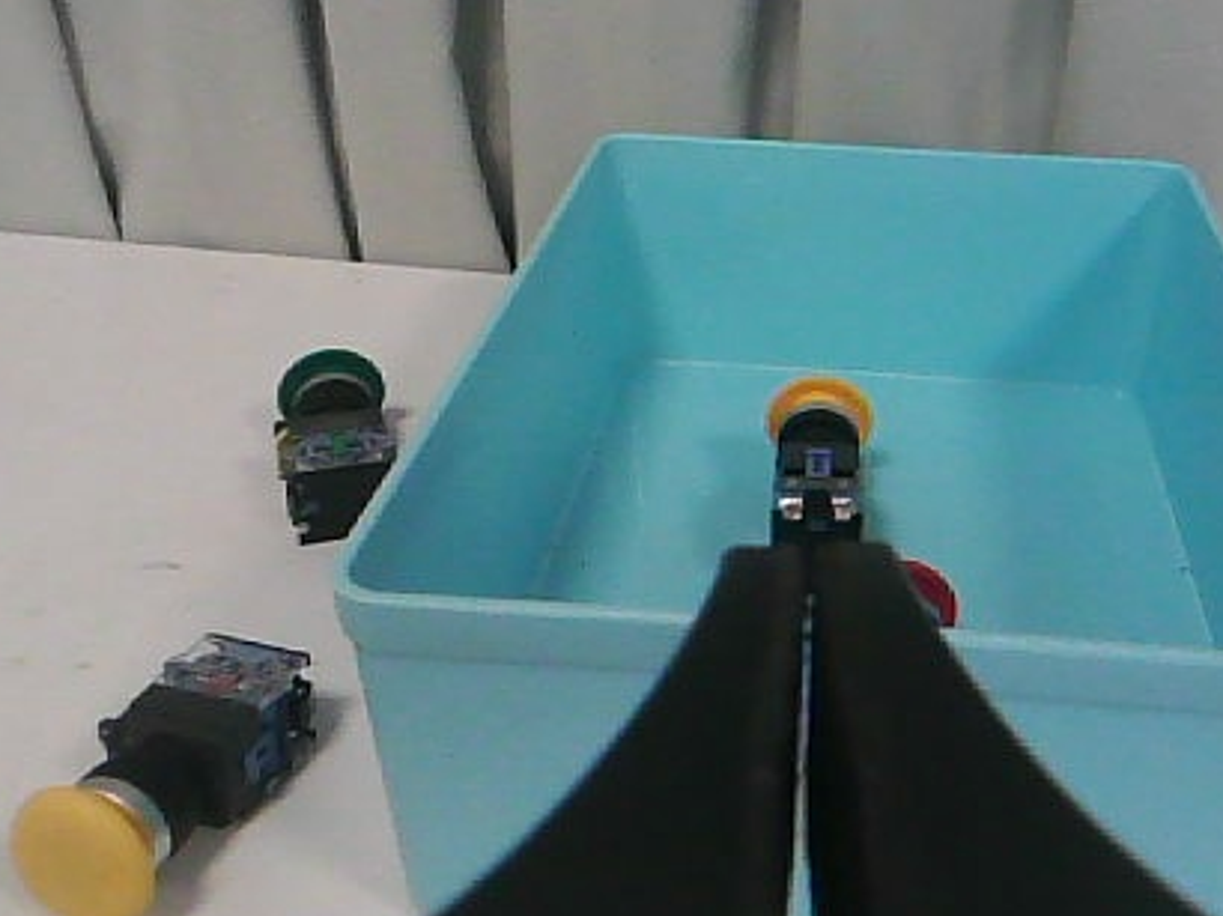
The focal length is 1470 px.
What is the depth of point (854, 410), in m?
0.522
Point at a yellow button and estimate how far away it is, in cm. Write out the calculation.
Pixel: (79, 845)
Edges: (13, 857), (153, 857)
Apparent span = 153 - 13 = 140 px
True span ≈ 3.5 cm
Distance = focal length · true span / apparent span = 1470 · 3.5 / 140 = 36.8 cm
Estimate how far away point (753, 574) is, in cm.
10.6
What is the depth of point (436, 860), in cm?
35.0
